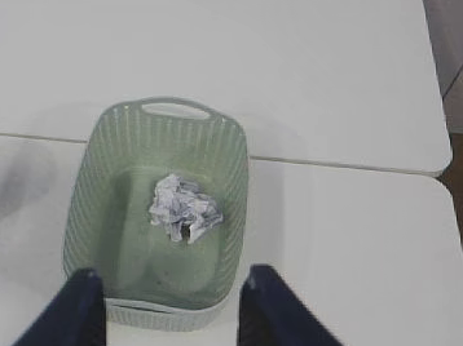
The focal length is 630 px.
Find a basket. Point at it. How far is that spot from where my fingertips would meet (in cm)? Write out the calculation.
Where the fingertips would meet: pixel (169, 285), depth ≈ 12.1 cm
Basket: pixel (96, 190), depth ≈ 62.3 cm
Ahead = object depth − fingertip depth = 62.3 − 12.1 = 50.2 cm
Right of the fingertips ≈ -7.7 cm
Down from the fingertips ≈ 1.2 cm
Straight-line distance = √(ahead² + right² + down²) = √(50.2² + (-7.7)² + 1.2²) = 50.8 cm
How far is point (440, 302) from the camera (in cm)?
61.9
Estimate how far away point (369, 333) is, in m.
0.599
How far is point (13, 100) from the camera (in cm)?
73.9
